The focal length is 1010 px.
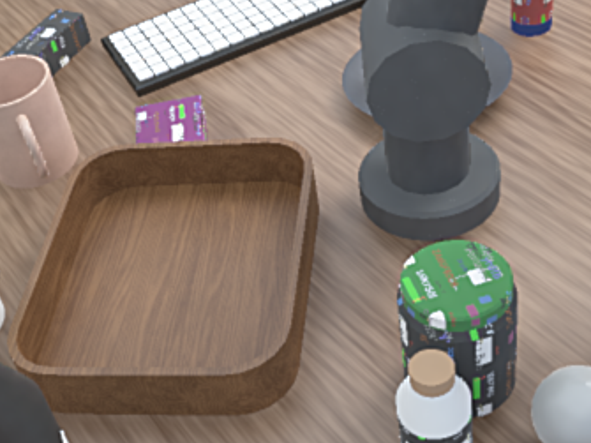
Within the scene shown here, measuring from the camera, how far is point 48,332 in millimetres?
879

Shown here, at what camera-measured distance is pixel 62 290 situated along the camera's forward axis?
914mm

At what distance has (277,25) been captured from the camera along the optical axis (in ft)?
3.840

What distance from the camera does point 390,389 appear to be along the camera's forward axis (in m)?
0.789

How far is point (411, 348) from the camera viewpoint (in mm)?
726

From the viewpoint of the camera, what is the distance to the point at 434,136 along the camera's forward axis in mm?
832

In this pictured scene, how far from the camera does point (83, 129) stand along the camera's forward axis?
1.101 meters

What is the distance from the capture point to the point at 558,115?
100.6cm

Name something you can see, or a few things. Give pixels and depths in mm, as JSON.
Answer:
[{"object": "mug", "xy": [23, 126], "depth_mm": 966}, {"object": "bottle", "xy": [434, 415], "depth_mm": 663}]

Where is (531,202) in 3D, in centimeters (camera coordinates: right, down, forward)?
(21.4, -1.7, 92.1)
